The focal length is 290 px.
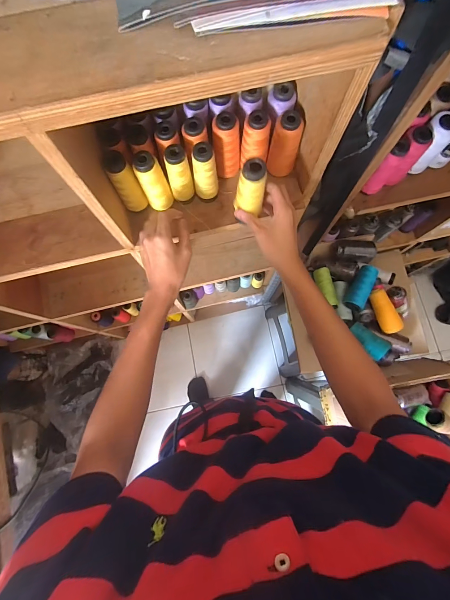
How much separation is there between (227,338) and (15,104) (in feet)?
4.268

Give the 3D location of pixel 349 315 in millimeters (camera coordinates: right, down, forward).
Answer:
(323, 40, 756)

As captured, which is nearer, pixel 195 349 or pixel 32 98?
pixel 32 98

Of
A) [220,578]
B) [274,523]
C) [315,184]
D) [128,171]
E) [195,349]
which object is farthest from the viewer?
[195,349]

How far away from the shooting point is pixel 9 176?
1.785 feet

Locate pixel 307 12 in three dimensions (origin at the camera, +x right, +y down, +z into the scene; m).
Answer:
(0.070, -0.243, 0.247)

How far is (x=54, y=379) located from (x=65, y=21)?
129.0 centimetres

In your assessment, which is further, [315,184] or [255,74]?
[315,184]

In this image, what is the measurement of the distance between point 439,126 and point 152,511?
689 mm

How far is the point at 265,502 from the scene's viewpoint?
25.4 centimetres

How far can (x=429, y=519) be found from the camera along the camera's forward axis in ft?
0.727

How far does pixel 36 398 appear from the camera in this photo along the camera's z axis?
130.7 centimetres

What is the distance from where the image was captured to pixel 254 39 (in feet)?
0.825

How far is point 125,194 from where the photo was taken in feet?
1.564

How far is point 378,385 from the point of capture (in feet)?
1.281

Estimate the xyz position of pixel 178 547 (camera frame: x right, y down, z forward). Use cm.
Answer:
(-3.5, 18.8, 22.2)

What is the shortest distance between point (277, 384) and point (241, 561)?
1236mm

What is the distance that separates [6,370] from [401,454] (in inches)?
53.40

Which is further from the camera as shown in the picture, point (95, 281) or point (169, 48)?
point (95, 281)

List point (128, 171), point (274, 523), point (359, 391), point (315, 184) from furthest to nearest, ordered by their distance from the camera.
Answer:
point (315, 184)
point (128, 171)
point (359, 391)
point (274, 523)

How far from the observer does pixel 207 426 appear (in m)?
0.467

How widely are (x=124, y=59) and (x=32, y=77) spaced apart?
7.8cm

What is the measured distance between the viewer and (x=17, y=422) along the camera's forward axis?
4.052ft
